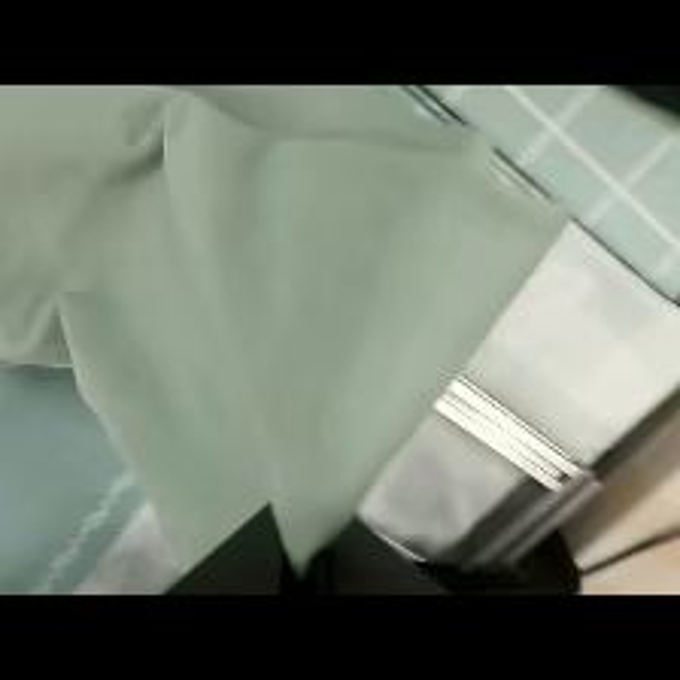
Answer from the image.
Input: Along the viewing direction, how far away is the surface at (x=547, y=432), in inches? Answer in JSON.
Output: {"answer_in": 17.1}
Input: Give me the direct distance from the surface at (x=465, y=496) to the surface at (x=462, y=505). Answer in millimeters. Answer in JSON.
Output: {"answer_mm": 7}
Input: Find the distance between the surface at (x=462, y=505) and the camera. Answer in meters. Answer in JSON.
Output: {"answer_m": 0.454}
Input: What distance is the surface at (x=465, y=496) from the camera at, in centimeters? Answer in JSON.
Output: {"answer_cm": 45.1}
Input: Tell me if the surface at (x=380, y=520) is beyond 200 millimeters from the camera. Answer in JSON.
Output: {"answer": true}
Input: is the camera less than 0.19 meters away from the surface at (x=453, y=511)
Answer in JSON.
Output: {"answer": false}
